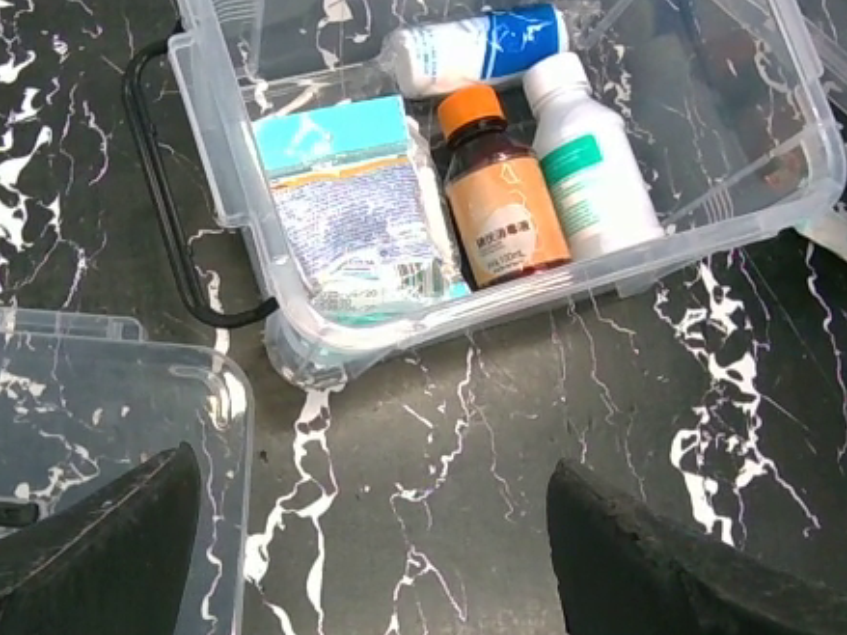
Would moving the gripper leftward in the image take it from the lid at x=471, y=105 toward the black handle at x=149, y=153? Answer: Yes.
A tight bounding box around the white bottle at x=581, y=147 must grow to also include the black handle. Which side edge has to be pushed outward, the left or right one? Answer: Left.
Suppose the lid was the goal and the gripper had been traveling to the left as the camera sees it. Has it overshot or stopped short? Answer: Overshot.
